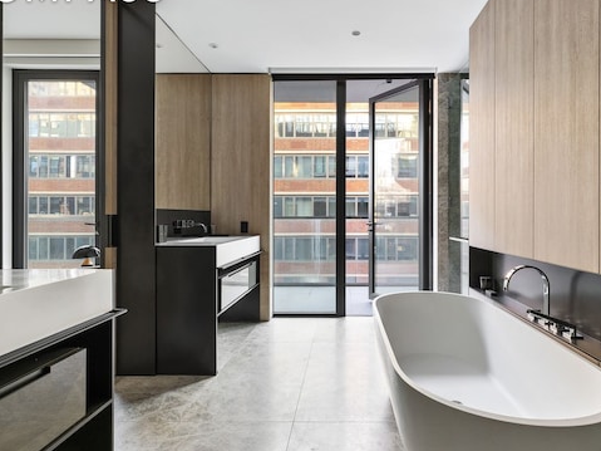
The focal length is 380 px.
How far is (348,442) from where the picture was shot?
198 cm

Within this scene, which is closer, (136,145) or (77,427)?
(77,427)

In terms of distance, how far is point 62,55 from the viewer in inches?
87.7

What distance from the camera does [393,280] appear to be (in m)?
4.39

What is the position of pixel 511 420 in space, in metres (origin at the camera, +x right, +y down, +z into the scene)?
(0.66, 0.60, 1.13)

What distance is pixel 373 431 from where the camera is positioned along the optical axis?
6.79 feet

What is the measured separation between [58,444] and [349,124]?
3916 millimetres

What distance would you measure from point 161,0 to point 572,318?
3.37m

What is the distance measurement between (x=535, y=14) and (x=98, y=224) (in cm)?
290

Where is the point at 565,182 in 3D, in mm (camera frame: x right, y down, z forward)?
(1233, -198, 1653)

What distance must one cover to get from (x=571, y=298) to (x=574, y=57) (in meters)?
1.27

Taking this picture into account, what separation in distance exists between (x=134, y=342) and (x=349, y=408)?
5.38ft

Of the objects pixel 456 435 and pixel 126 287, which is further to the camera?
pixel 126 287

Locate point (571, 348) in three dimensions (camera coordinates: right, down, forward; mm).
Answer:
(1320, 599, 1738)

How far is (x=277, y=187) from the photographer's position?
444 centimetres

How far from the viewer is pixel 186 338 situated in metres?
2.93

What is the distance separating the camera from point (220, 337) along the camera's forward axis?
3.75 m

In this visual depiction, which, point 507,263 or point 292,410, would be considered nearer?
point 292,410

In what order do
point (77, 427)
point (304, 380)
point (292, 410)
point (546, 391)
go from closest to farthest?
point (77, 427) → point (546, 391) → point (292, 410) → point (304, 380)

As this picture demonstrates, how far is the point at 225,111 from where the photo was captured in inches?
168

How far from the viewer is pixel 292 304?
4.49 meters

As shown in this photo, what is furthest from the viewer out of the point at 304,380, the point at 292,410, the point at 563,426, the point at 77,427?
the point at 304,380

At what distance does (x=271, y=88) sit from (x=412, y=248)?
240 centimetres
